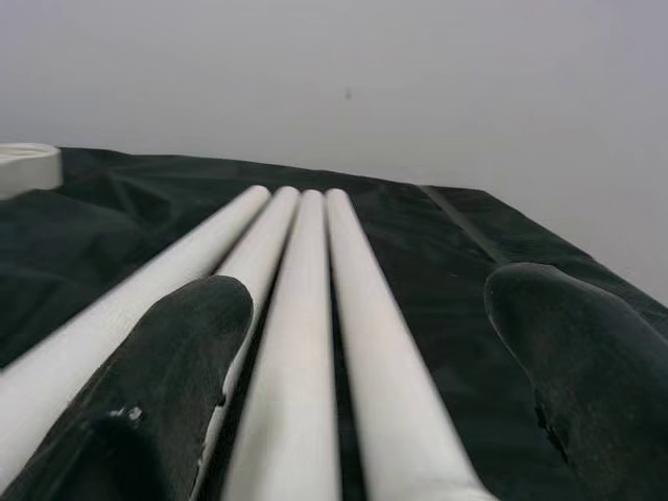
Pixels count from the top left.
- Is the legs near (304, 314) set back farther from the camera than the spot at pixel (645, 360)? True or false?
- True.
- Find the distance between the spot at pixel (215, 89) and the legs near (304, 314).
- Looks like 42.0 centimetres.
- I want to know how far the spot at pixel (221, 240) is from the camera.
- Depth: 30.5 centimetres.
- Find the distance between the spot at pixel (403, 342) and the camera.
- Approximately 18.7 centimetres.
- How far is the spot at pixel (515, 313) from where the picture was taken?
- 8.9 centimetres, roughly.
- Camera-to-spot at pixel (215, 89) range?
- I'd say 53.2 centimetres.
